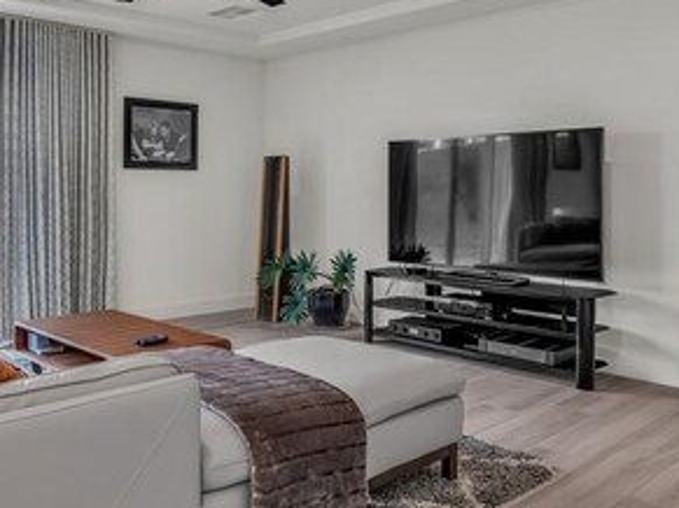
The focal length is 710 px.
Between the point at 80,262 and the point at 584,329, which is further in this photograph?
the point at 80,262

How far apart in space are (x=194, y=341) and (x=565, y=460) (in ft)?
5.58

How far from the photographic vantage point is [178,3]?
15.5 feet

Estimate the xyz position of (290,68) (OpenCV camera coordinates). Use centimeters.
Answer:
(-46, -168, 631)

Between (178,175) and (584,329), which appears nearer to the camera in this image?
(584,329)

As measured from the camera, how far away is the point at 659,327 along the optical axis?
172 inches

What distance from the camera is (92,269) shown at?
17.4 ft

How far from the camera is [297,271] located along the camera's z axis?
5.82 m

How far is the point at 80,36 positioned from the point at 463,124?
2887mm

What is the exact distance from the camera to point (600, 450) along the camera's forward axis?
3286mm

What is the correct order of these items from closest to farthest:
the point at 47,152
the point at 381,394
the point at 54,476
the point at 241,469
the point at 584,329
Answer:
the point at 54,476, the point at 241,469, the point at 381,394, the point at 584,329, the point at 47,152

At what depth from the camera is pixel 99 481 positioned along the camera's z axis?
1663mm

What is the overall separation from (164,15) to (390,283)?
2.66 m

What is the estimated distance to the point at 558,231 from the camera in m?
4.44

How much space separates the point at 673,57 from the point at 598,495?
2.60 meters

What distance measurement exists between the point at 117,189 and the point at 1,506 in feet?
14.1

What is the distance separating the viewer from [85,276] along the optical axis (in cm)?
525

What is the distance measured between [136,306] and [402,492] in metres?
3.59

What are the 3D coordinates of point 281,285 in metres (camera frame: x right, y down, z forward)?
(-0.51, 0.25, 5.95)

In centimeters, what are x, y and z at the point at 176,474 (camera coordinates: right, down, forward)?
(-43, 56, 184)

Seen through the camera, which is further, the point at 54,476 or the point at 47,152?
the point at 47,152

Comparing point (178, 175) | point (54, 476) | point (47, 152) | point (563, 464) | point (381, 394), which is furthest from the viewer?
point (178, 175)

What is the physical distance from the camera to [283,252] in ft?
19.9
